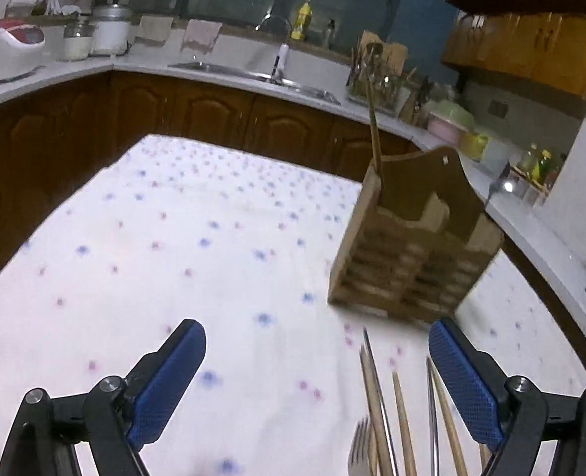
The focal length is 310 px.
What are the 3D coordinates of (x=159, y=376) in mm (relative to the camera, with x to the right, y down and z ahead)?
(-39, 40, 77)

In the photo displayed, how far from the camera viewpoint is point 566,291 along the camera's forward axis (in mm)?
407

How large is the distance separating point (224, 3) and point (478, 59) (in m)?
1.53

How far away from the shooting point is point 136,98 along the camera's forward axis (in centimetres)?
115.8

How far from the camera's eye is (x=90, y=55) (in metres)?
1.13

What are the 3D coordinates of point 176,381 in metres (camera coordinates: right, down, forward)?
(-0.038, 0.046, 0.086)

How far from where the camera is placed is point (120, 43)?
1.24m

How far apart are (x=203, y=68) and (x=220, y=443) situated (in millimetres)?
1657

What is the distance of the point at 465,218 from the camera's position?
11.94 inches

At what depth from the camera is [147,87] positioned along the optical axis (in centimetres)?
113.5

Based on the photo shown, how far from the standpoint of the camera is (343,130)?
4.141 feet

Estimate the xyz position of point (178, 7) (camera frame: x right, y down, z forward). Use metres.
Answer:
(-0.774, -1.476, 1.460)

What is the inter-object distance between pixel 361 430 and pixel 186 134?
134.0 centimetres

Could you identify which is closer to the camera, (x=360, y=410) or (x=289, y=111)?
(x=360, y=410)

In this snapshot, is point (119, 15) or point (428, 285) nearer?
point (428, 285)

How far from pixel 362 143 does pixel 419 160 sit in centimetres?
107.6

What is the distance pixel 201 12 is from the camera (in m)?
1.50

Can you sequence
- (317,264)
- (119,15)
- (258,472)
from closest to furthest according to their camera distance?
(258,472)
(317,264)
(119,15)

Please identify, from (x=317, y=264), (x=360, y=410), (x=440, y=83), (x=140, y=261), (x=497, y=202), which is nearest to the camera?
(x=360, y=410)

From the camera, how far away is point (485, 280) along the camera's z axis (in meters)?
0.44

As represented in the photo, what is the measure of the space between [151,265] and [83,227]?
0.10 m

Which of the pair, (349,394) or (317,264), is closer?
(349,394)

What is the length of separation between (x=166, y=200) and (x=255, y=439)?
0.31 m
